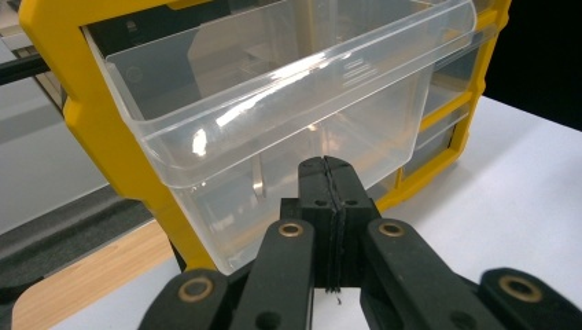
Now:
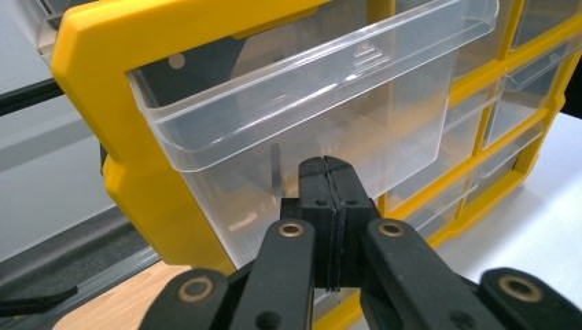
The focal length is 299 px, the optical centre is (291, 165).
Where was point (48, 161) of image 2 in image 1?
[11, 148]
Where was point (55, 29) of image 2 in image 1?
[15, 10]
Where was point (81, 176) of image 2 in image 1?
[47, 165]
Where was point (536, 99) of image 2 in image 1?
[458, 83]
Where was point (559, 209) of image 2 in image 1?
[484, 181]
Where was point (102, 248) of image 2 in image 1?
[70, 238]
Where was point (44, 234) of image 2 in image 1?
[7, 225]
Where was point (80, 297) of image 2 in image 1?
hidden
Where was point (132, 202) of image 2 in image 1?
[88, 135]
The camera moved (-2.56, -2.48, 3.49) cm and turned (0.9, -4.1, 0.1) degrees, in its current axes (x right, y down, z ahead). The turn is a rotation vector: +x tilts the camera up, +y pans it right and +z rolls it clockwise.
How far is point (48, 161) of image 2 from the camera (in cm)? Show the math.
In image 1: (11, 148)
Lens distortion: small
With the camera's turn undone = (11, 148) rotated by (-0.9, 4.1, -0.1) degrees = (49, 154)
Shift in y = 154 − 161 = -7 px, too small to triangulate
Estimated depth ≈ 107.5 cm
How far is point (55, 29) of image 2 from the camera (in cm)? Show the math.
In image 1: (15, 10)
Lens distortion: small
With the camera's turn undone = (15, 10) rotated by (-0.9, 4.1, -0.1) degrees = (54, 25)
Shift in y = 25 − 29 = -4 px, too small to triangulate
Estimated depth ≈ 103.1 cm
